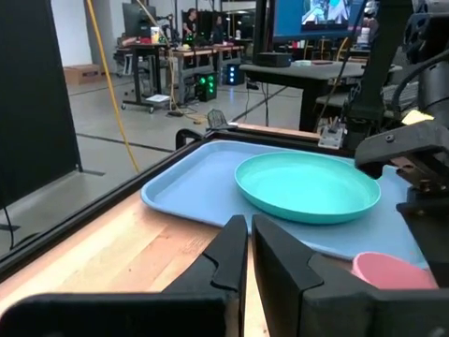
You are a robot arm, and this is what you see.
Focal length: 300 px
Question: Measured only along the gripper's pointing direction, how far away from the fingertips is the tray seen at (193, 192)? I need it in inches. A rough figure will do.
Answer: 16 in

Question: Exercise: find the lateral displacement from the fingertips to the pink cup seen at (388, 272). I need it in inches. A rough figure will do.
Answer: 4 in to the right

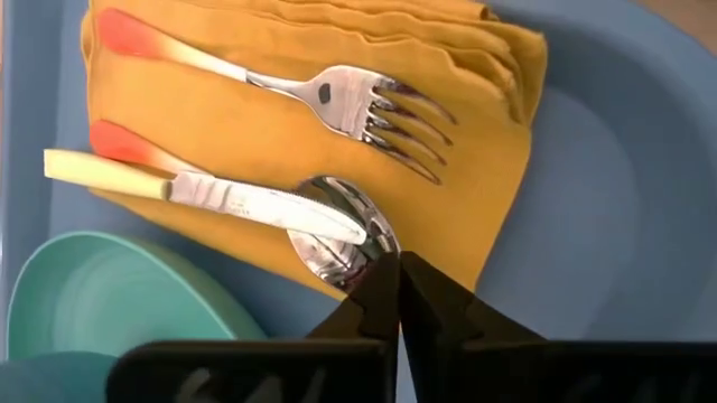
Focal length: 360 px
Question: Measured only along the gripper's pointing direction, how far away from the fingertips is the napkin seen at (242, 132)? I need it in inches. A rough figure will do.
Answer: 2 in

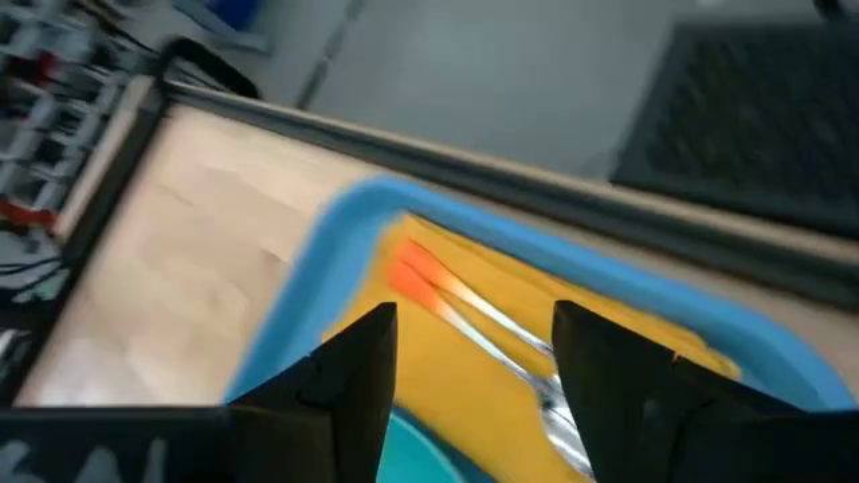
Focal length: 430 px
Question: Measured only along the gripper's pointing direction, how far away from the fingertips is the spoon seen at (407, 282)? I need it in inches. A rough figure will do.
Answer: 7 in

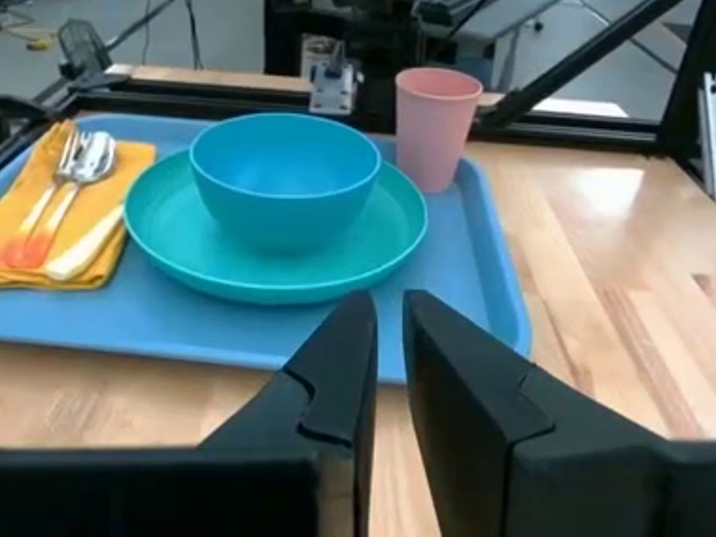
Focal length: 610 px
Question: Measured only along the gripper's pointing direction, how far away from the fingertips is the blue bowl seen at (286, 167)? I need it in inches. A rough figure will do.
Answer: 16 in

